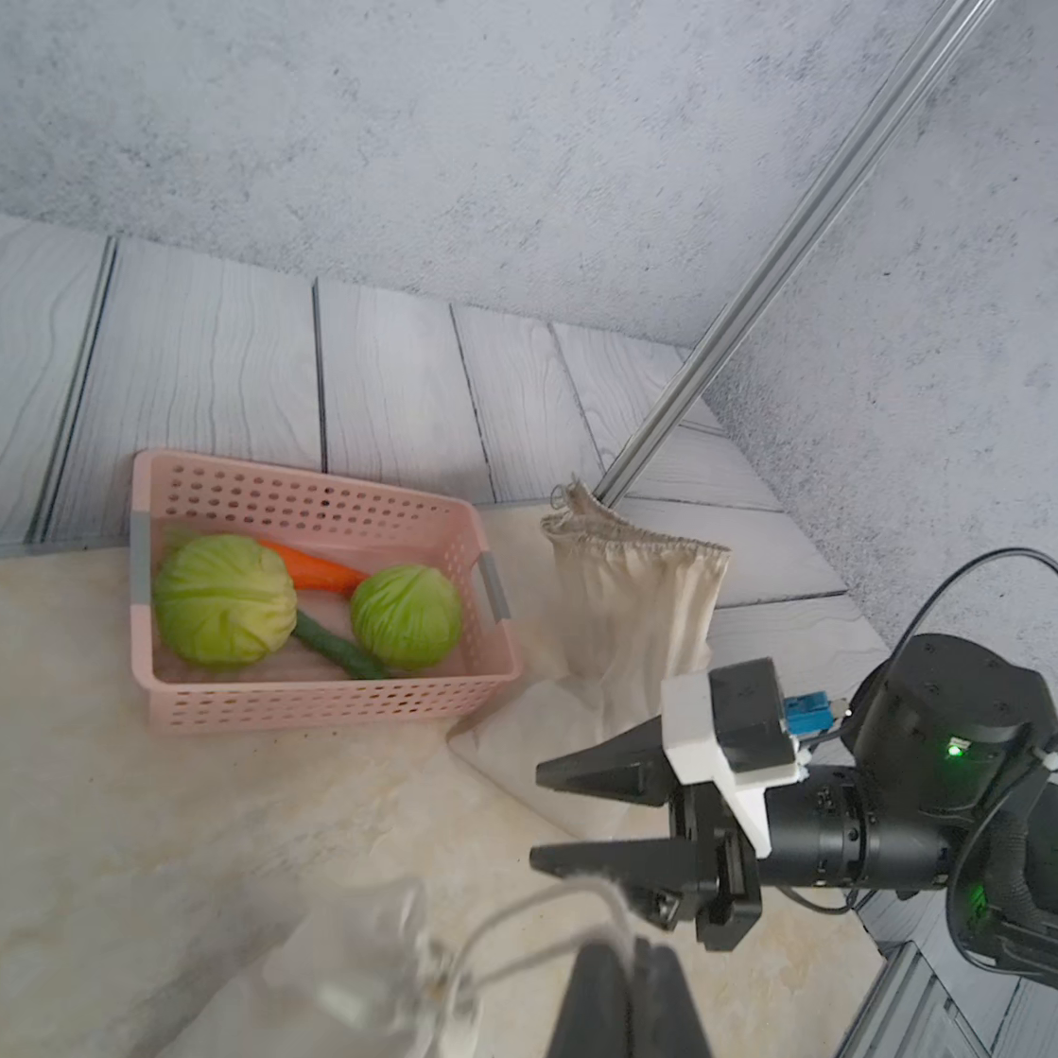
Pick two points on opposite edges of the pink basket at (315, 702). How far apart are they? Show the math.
Real size ≈ 21.2 cm
Edges: (325, 473), (325, 726)
Apparent size = 726 − 473 = 253 px
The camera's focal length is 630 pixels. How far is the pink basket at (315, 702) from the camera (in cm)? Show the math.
Depth = focal length × real size ÷ apparent size = 630 × 21.2 ÷ 253 = 52.8 cm
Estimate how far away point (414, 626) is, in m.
0.547
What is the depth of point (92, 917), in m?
0.388
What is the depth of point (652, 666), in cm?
52.4
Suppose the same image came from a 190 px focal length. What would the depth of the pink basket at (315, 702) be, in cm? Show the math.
Depth = focal length × real size ÷ apparent size = 190 × 21.2 ÷ 253 = 15.9 cm
